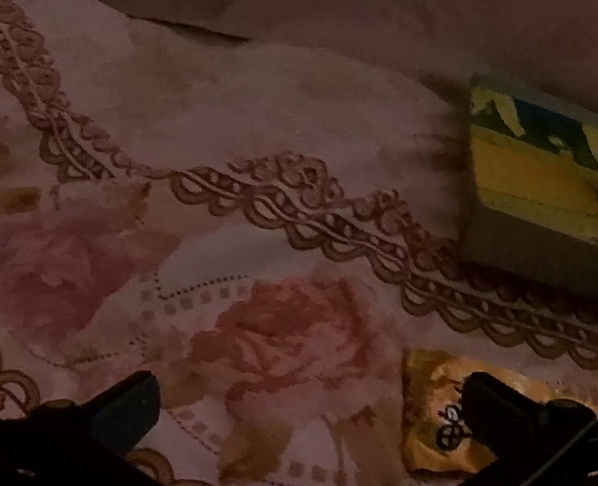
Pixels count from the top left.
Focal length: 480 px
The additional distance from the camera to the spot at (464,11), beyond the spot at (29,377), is 29.8 centimetres.
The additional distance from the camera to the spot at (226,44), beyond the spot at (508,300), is 14.3 centimetres.
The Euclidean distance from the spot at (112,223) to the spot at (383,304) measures 14.1 centimetres.
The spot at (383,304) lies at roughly 21.7 centimetres from the camera.
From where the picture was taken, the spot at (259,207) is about 23.8 centimetres away.
